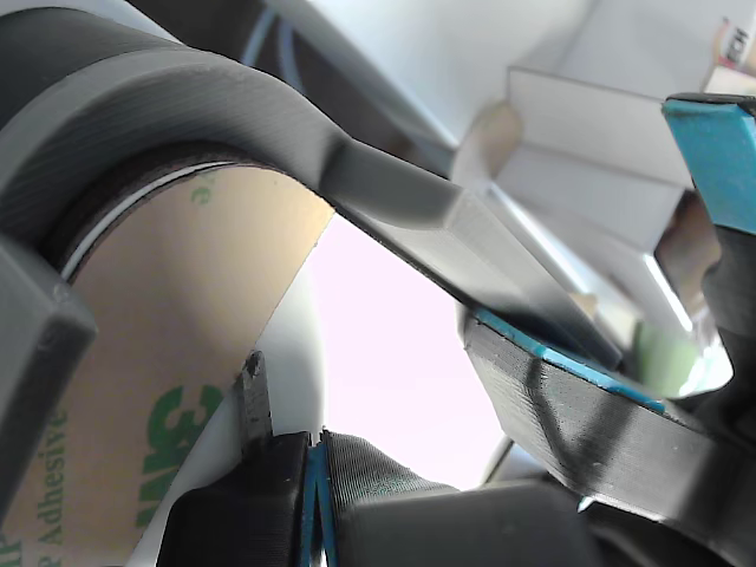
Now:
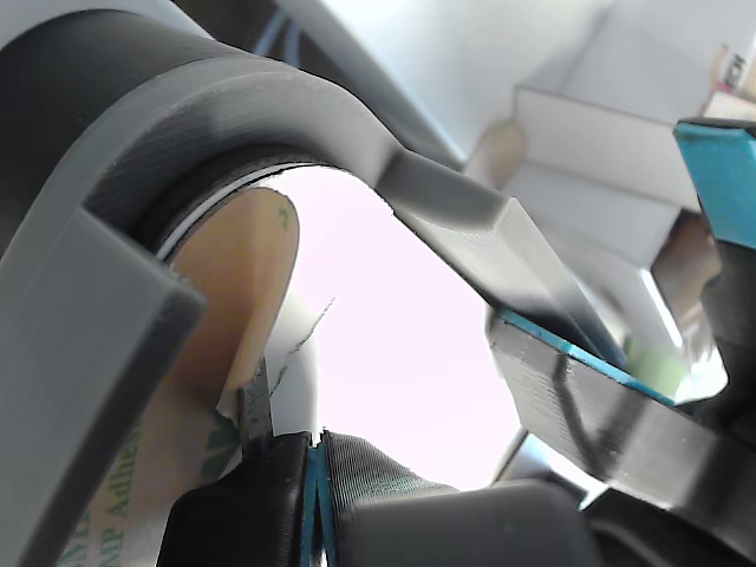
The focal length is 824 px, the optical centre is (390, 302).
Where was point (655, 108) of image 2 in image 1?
[655, 85]
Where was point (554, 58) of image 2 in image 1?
[549, 37]
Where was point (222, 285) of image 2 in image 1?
[139, 299]
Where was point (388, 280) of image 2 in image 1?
[337, 283]
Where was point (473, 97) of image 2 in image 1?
[462, 79]
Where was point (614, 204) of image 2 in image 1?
[615, 187]
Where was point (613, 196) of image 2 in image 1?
[613, 179]
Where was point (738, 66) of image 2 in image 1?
[740, 40]
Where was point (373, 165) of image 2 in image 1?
[313, 161]
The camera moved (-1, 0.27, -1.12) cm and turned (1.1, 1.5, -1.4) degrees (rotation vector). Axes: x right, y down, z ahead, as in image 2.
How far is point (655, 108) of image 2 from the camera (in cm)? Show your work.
Same point in image 1: (655, 85)
Lens distortion: too large to triangulate
Estimated depth ~ 30.5 cm
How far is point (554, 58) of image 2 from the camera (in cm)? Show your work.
Same point in image 1: (549, 37)
Lens distortion: too large to triangulate
Estimated depth ~ 31.6 cm
